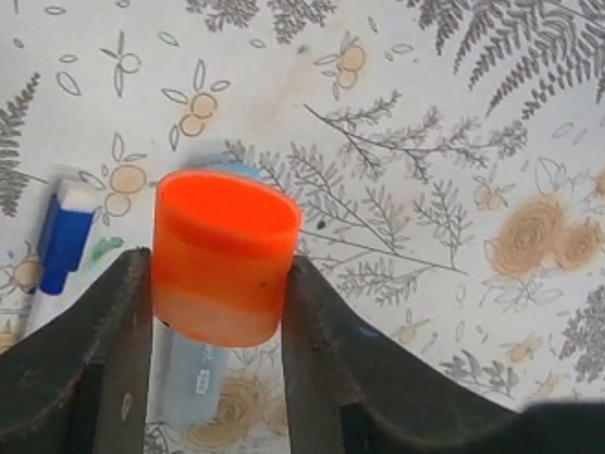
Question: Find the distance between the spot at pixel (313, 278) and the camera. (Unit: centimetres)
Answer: about 13 centimeters

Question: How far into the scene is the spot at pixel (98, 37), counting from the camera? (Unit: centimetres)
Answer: about 22 centimeters

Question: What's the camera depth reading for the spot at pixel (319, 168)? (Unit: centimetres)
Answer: about 29 centimeters

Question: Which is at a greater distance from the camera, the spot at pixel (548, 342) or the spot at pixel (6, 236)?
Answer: the spot at pixel (548, 342)

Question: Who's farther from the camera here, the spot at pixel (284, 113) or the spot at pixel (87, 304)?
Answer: the spot at pixel (284, 113)

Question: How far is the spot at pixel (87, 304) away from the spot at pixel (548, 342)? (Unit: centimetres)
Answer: about 36 centimeters

